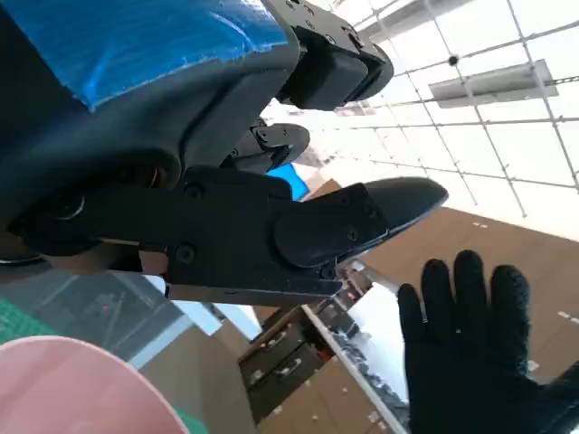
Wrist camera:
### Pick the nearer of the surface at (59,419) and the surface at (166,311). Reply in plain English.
Comparing how far the surface at (59,419) and the surface at (166,311) are from the camera, the nearer is the surface at (59,419).

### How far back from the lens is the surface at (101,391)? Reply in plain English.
Along the camera's viewing axis, the surface at (101,391) is 10.9 inches out.

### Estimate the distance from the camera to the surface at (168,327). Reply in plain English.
The camera is separated from the surface at (168,327) by 47.2 inches.

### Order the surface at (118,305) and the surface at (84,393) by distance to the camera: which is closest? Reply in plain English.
Between the surface at (118,305) and the surface at (84,393), the one that comes first in depth is the surface at (84,393).

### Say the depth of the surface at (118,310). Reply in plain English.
The camera's distance to the surface at (118,310) comes out to 46.6 inches.

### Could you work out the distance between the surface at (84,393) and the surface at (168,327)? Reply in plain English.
Straight-line distance, the surface at (84,393) to the surface at (168,327): 39.0 inches.

